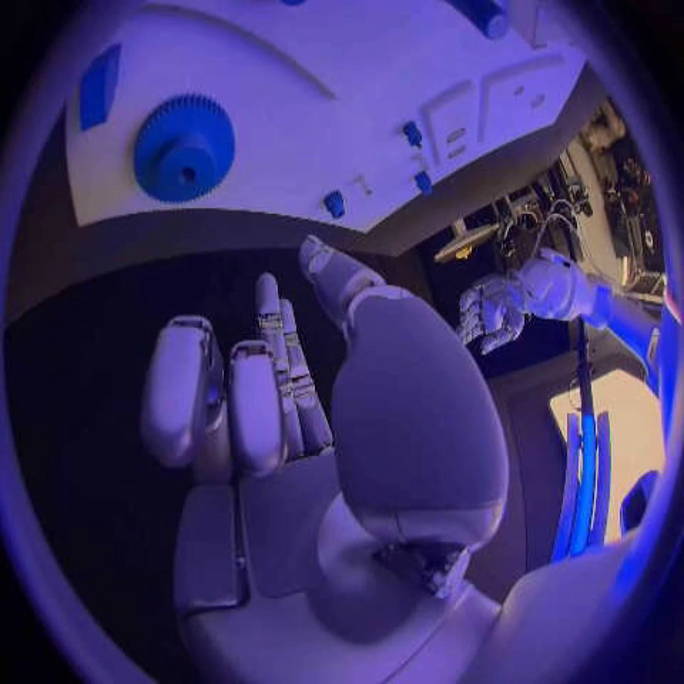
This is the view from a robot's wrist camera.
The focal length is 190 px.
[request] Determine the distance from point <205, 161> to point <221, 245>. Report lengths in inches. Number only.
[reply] 5.1
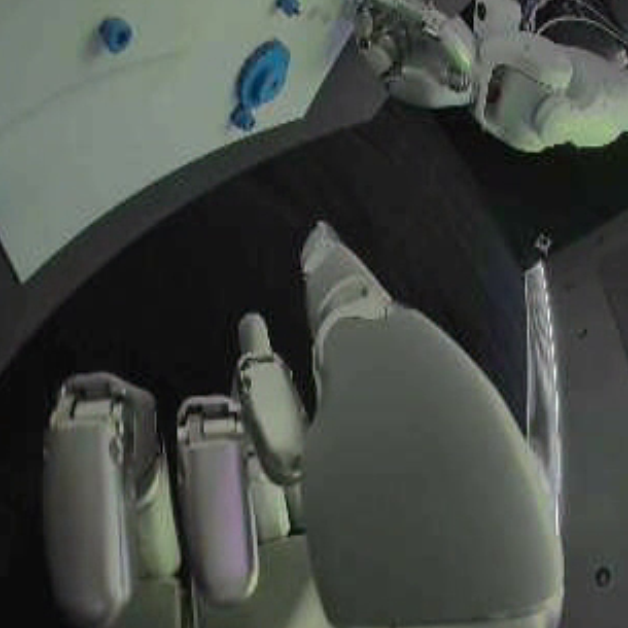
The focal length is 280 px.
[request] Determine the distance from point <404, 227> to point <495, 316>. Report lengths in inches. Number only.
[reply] 31.3
